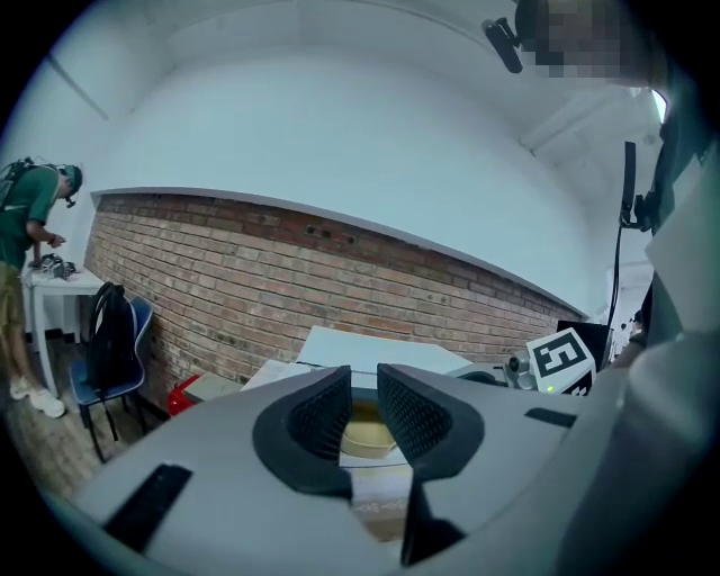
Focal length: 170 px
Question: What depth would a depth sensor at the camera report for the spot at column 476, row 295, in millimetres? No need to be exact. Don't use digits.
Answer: nine hundred one millimetres

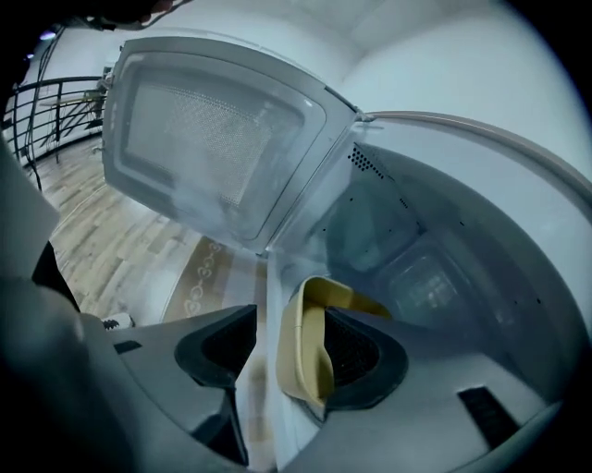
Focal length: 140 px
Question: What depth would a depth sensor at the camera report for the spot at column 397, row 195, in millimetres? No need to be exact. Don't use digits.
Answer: one hundred seventy-five millimetres

